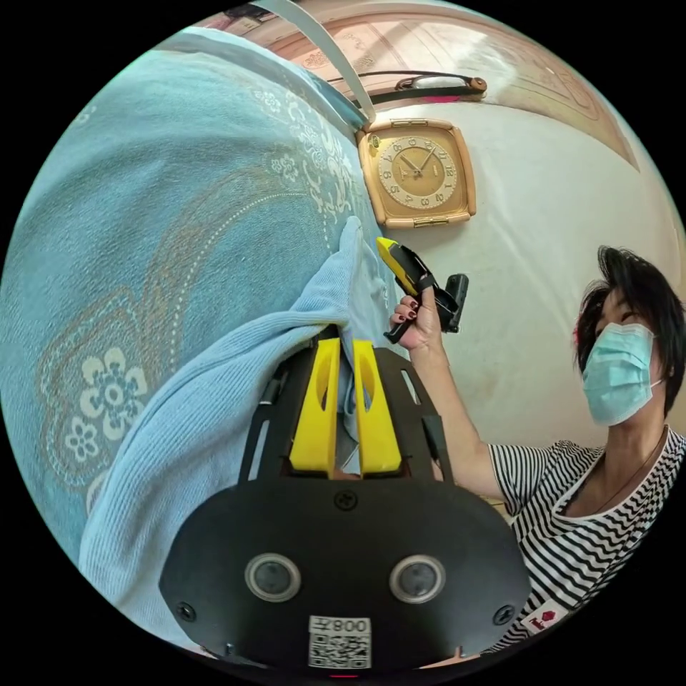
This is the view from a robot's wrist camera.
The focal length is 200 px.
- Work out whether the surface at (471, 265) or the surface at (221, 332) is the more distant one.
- the surface at (471, 265)
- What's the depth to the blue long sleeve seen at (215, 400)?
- 9.6cm
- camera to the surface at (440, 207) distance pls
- 60.5cm
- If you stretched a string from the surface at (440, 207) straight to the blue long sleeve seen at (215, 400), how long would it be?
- 88.2cm
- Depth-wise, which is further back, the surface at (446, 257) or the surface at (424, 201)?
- the surface at (446, 257)
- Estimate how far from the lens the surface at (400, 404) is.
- 8.1cm
